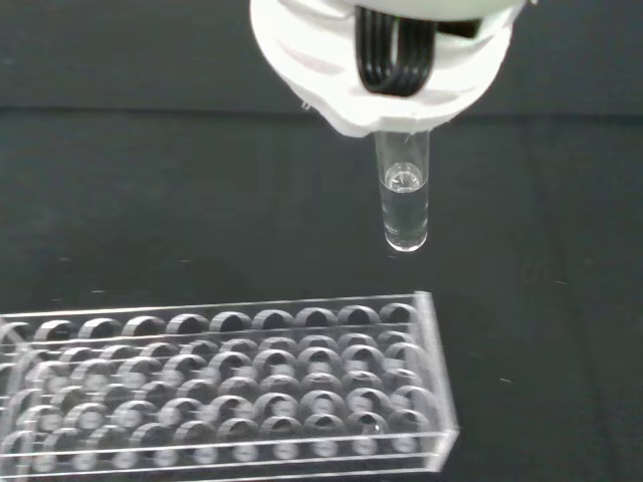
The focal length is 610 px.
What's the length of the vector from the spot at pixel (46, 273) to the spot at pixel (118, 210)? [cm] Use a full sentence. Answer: The spot at pixel (46, 273) and the spot at pixel (118, 210) sit about 7.0 cm from each other.
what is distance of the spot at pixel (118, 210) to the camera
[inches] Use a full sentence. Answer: From where the picture was taken, the spot at pixel (118, 210) is about 18.7 in away.
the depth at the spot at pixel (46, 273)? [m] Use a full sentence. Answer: The estimated depth of the spot at pixel (46, 273) from the camera is 0.441 m.
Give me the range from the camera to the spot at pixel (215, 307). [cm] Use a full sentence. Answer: In camera coordinates, the spot at pixel (215, 307) has a depth of 41.4 cm.
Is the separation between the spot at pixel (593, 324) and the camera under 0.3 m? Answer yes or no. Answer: no
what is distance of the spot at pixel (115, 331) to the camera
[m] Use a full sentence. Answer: The spot at pixel (115, 331) appears at a camera distance of 0.396 m.
